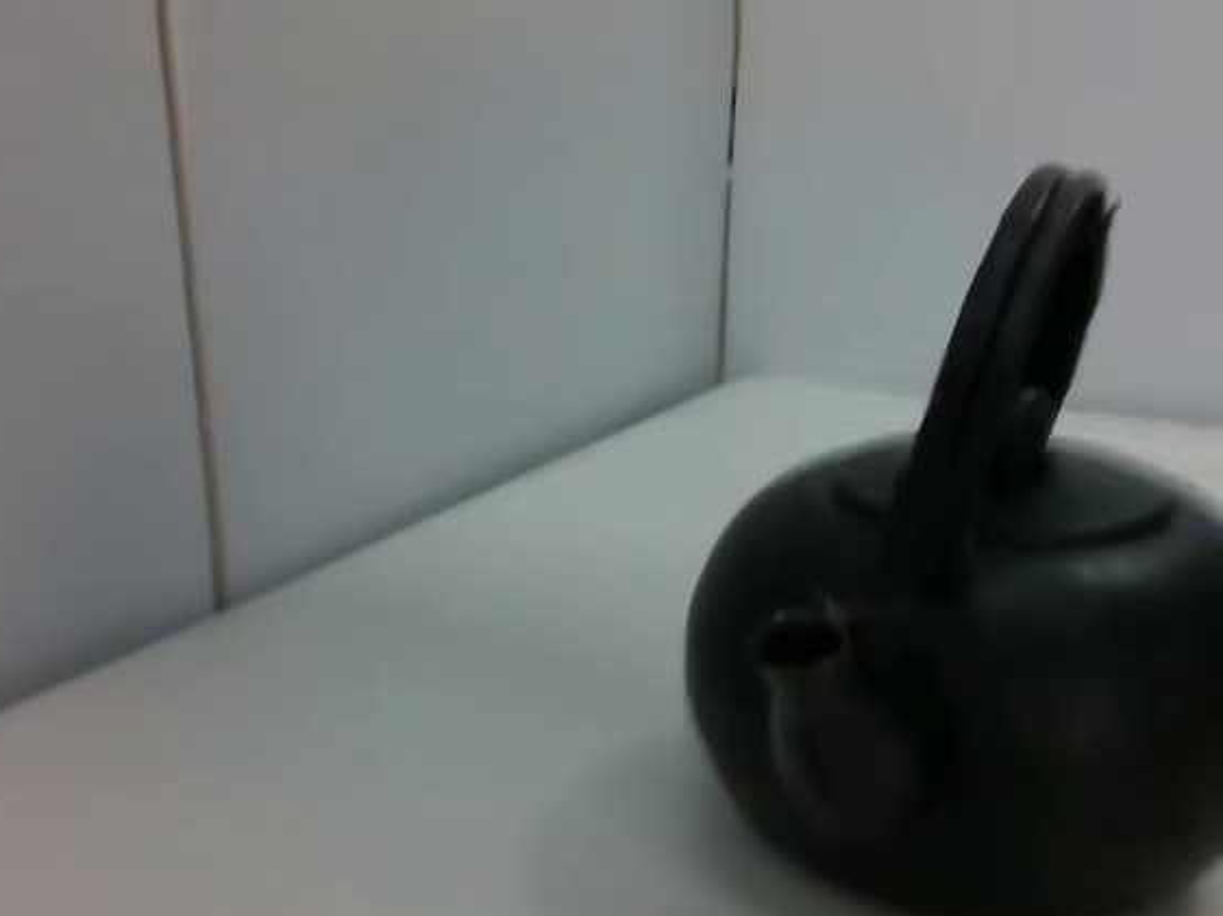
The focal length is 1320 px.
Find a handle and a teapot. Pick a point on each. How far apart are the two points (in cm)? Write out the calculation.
Handle: pixel (1036, 288), depth: about 25.6 cm
Teapot: pixel (954, 632), depth: about 25.8 cm
Gap in the image plane: about 6.8 cm
Depth gap = 25.8 - 25.6 = 0.2 cm
Straight-line distance = sqrt(gap in the image plane^2 + depth gap^2) = sqrt(6.8^2 + 0.2^2) = 6.8 cm
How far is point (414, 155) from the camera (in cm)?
51.3
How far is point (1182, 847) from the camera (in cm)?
26.7
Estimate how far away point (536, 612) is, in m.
0.46
